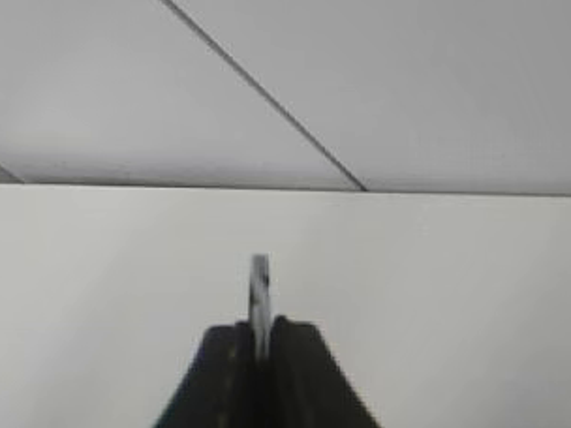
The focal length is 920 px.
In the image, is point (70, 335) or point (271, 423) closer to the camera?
point (271, 423)

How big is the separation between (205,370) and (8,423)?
1.428ft

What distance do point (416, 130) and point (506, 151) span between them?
0.114ft

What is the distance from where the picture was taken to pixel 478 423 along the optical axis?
0.309 m

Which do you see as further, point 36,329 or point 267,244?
point 36,329

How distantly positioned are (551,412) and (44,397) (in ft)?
0.952

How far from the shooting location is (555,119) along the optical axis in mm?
301

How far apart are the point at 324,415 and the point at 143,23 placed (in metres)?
0.292

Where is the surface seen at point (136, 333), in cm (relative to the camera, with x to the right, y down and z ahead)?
(-7.5, 6.0, 46.4)

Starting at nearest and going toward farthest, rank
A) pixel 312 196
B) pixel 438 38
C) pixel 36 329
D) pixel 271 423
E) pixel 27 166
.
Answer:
1. pixel 271 423
2. pixel 438 38
3. pixel 312 196
4. pixel 36 329
5. pixel 27 166

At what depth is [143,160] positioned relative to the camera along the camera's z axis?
0.523 metres

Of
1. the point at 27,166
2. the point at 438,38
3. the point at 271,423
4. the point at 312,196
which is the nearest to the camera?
the point at 271,423

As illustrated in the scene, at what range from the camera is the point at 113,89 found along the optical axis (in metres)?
0.440

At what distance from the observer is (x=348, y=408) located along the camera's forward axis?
0.094 metres

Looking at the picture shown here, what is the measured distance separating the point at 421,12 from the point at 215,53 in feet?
0.351

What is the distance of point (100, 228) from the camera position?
54.2 centimetres

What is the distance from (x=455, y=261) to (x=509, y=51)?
0.328 ft

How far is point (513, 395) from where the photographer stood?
0.306 meters

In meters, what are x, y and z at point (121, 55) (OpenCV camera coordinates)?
(-0.072, -0.070, 0.401)

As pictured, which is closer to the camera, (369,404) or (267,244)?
(369,404)

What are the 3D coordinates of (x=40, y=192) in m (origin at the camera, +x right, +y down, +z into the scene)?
(-0.166, -0.015, 0.622)

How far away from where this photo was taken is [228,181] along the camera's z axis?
19.29 inches

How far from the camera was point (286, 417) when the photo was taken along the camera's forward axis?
9.2cm
